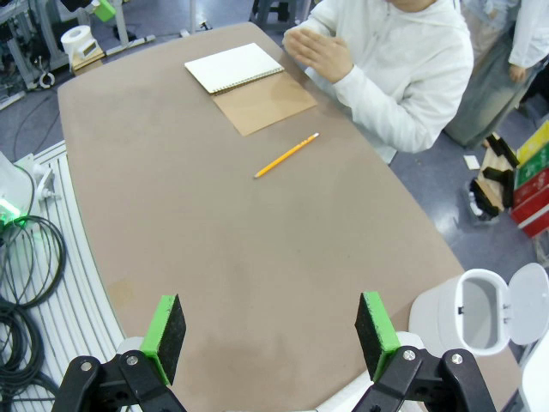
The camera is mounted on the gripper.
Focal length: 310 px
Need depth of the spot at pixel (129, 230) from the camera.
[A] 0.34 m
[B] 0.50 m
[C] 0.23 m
B
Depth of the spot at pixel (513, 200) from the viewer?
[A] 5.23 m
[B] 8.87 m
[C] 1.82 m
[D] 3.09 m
C
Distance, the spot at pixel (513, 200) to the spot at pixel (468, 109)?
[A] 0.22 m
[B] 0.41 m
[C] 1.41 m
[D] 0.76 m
D
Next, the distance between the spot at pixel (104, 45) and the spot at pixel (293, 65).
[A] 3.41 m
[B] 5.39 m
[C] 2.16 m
C
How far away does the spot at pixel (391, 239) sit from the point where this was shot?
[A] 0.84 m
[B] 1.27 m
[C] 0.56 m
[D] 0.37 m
C
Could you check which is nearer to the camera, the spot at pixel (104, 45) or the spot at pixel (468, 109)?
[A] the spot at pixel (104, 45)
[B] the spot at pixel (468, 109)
B
